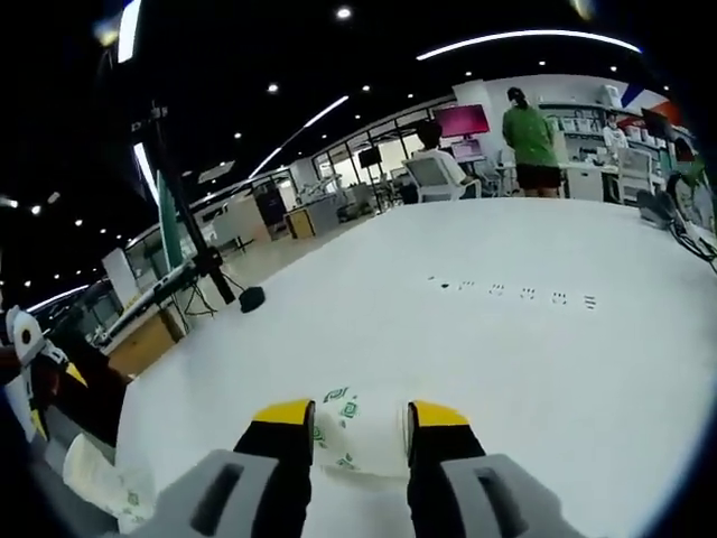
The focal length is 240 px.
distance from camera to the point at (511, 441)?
0.113 m

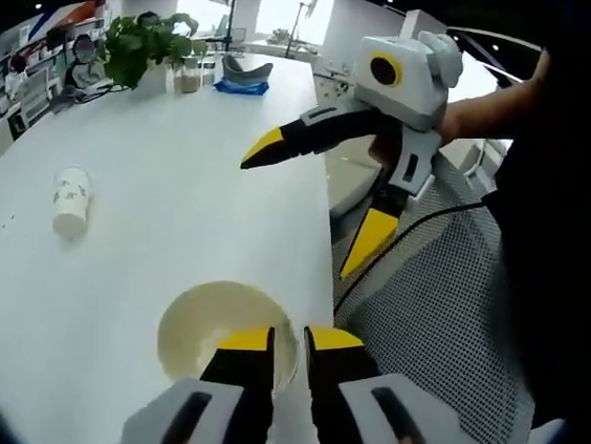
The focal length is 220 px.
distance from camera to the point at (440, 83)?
0.118 m

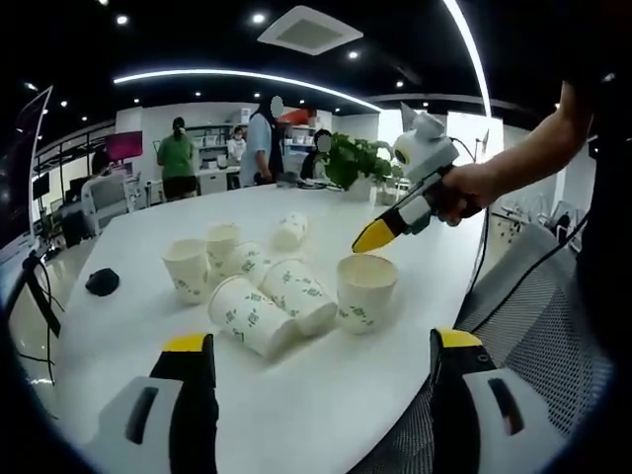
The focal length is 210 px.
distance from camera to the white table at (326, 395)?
0.161 m

